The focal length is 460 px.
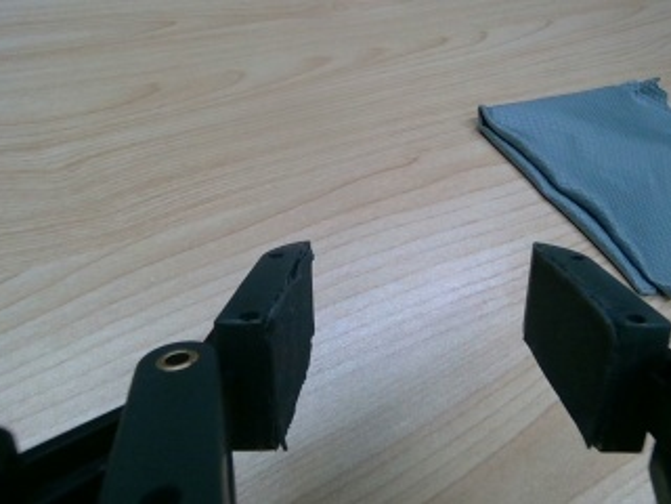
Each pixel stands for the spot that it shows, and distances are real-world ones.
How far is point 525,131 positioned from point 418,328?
0.124 metres

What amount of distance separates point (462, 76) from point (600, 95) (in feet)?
0.253

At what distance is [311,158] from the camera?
7.98 inches

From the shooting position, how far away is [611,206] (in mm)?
183

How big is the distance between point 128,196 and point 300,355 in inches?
4.88

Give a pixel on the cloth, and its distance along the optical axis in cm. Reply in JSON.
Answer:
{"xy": [657, 190], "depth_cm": 20.1}

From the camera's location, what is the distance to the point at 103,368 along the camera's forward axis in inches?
5.43

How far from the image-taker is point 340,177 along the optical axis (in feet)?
0.643

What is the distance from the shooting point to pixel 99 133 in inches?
8.04

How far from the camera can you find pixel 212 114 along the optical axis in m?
0.218

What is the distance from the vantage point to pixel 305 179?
19.4 cm

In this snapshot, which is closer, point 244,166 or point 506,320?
point 506,320

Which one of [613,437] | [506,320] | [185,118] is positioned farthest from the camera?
[185,118]

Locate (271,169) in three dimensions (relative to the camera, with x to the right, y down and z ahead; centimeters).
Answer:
(-2.7, -3.5, 19.7)

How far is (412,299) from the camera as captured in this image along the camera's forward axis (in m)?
0.159

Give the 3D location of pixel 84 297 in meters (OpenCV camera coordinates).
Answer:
(-0.079, 0.014, 0.152)

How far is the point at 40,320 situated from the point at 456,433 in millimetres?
130

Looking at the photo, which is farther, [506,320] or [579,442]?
[506,320]
